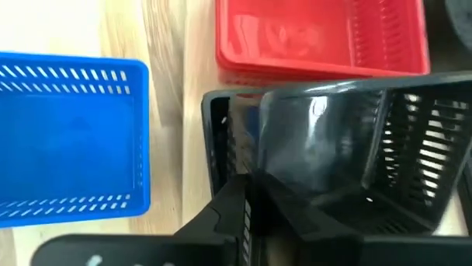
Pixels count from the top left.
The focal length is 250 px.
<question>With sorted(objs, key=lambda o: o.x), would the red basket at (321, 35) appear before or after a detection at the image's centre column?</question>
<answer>after</answer>
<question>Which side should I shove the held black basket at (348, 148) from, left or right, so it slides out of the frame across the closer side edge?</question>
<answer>left</answer>
